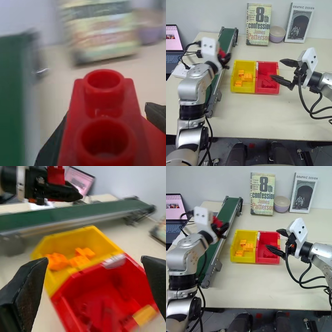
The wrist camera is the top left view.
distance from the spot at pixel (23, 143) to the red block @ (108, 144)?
0.177 metres
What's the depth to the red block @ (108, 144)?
0.063 metres
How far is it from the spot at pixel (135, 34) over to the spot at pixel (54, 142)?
0.451 metres
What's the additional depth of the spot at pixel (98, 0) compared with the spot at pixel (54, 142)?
0.390 metres
